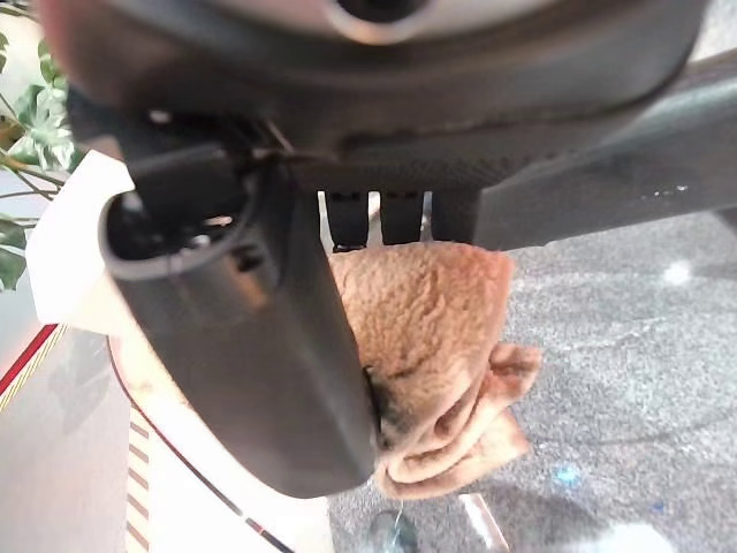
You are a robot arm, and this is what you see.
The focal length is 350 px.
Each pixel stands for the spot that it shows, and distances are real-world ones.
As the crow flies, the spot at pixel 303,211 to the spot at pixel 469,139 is 2.9 centimetres.
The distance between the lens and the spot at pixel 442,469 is 10.7 centimetres.
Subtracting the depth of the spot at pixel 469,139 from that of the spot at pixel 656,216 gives 9.8 centimetres.
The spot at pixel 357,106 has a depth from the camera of 4.8 centimetres.
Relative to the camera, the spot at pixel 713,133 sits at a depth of 11.7 centimetres.
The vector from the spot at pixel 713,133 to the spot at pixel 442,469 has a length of 14.5 centimetres.
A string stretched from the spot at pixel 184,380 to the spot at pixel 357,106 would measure 5.3 centimetres.
